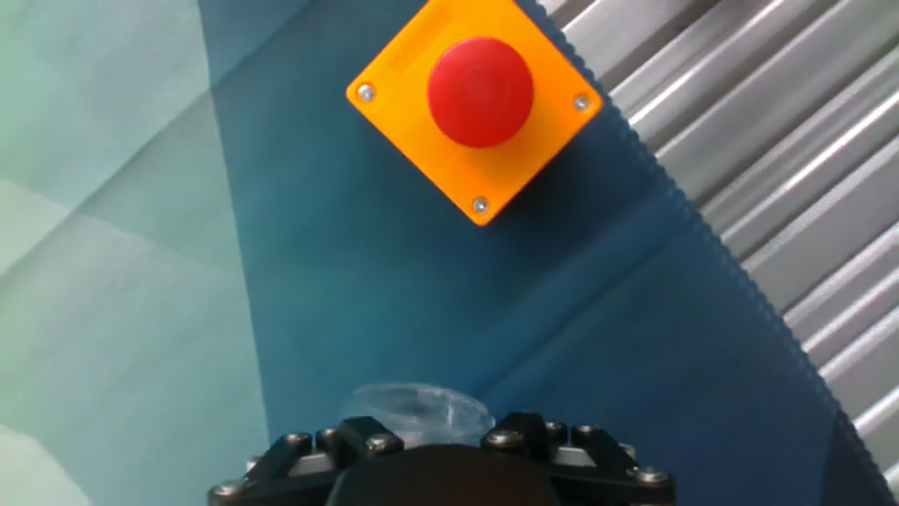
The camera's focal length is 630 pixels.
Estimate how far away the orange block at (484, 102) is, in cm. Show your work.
Actual size ~ 7.8 cm
Edges: (406, 26), (547, 164)
Size in pixels = sqrt((547 - 406)**2 + (164 - 26)**2) = 197 px
Depth = focal length * actual size / size in pixels = 630 * 7.8 / 197 = 24.9 cm
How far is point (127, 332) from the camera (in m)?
0.323
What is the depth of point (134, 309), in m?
0.321
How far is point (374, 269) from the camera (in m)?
0.325
